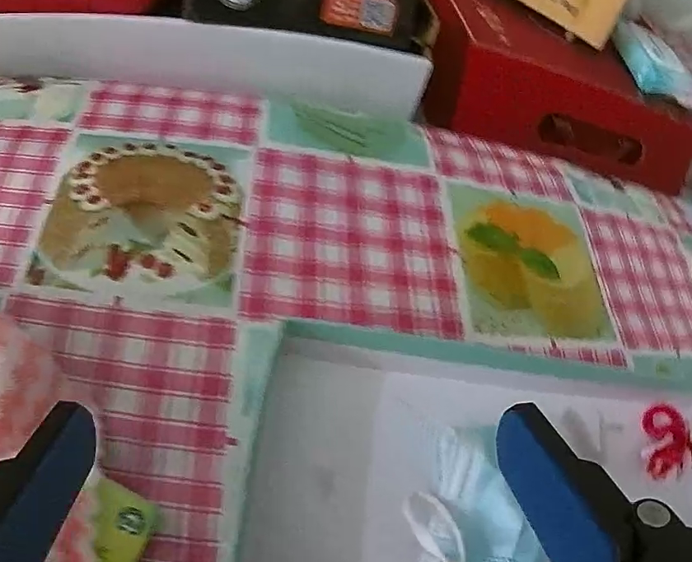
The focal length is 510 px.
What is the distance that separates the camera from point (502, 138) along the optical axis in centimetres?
45.1

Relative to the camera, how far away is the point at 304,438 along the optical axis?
0.215 metres

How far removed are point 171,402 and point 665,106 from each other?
0.572m

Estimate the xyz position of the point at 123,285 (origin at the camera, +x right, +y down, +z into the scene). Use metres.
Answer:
(-0.111, 0.003, 0.238)

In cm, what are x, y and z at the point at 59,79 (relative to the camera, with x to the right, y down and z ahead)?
(-20.7, -14.9, 30.8)

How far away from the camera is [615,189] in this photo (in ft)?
1.310

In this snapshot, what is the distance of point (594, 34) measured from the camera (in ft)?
1.490

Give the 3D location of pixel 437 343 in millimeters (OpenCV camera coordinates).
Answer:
(43, 29, 232)

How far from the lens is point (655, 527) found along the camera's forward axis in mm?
67

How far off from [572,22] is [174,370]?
52.0 cm

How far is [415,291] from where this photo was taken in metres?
0.281

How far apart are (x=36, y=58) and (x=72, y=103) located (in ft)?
0.325

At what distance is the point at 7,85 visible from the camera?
0.291 m

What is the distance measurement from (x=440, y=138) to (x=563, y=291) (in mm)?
144

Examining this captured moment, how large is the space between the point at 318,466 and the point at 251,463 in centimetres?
3.5

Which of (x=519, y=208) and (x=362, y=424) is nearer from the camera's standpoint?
(x=362, y=424)

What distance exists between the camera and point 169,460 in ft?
0.651

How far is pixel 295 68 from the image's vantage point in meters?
0.365

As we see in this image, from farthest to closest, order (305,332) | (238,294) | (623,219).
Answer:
1. (623,219)
2. (238,294)
3. (305,332)

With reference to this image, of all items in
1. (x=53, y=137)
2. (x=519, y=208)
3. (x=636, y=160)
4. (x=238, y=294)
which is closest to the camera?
(x=238, y=294)

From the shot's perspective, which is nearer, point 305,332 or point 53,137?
point 305,332

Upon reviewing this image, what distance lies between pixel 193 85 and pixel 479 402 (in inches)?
12.18

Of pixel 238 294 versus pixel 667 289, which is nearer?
pixel 238 294
